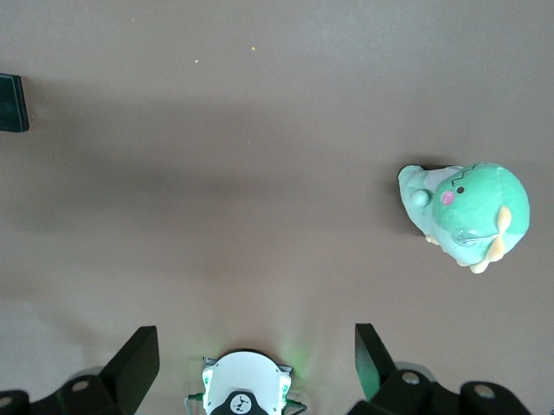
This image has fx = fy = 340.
**Question:** Please estimate the fingertips' distance from the green plush toy. Tell me briefly.
**Answer:** Something like 31.5 cm.

